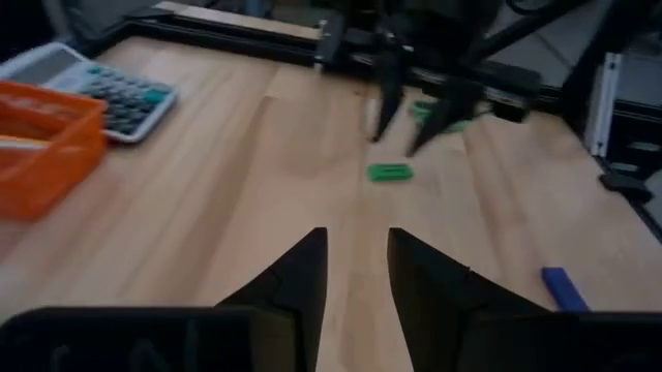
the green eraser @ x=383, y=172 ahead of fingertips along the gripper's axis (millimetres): 262
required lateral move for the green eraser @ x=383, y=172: right
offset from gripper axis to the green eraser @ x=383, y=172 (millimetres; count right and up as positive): (44, -54)
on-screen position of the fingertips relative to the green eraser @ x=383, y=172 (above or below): below
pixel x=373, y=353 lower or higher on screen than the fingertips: lower
